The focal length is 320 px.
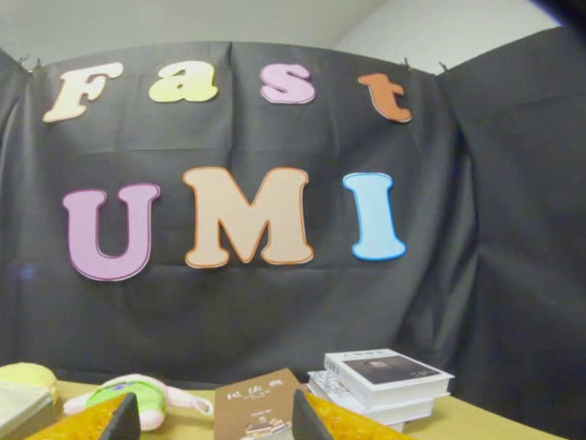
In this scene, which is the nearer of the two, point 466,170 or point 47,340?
point 47,340

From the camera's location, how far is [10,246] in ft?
2.275

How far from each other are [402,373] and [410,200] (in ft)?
2.305

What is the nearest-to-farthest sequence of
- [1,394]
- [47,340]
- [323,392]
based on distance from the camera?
[1,394] → [323,392] → [47,340]

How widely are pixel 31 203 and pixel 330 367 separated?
103.0 cm

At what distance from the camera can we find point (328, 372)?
25.08 inches

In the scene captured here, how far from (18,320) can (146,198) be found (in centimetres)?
61.2

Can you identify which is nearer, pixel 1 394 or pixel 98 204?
pixel 1 394

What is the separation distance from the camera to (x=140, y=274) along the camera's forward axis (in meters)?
0.806

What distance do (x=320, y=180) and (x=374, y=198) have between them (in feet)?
0.635

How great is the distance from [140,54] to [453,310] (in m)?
1.594

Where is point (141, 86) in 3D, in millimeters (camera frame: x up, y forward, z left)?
(577, 946, 492)

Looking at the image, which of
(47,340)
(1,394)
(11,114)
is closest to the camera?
(1,394)

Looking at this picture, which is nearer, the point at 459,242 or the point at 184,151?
the point at 184,151

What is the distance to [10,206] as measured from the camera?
72.0 cm

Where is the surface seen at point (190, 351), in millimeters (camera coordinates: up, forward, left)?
(-430, 796, 286)

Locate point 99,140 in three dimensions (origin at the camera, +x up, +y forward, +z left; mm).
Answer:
(328, 861, 595)

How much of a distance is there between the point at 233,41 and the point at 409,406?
1.414 meters

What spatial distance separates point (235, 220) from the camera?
90.6 cm

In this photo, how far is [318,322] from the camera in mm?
903

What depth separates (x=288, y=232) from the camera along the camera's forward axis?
0.938m

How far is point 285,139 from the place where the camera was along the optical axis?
39.08 inches

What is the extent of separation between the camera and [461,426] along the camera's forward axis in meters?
0.426
